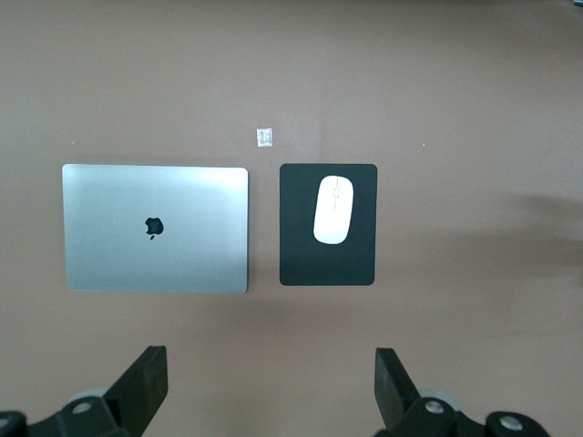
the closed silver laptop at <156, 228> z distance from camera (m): 0.58
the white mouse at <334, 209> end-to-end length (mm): 113
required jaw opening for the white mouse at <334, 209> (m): 0.06
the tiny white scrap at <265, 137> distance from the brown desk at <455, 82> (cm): 33
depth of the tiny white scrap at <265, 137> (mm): 579
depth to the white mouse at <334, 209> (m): 0.59
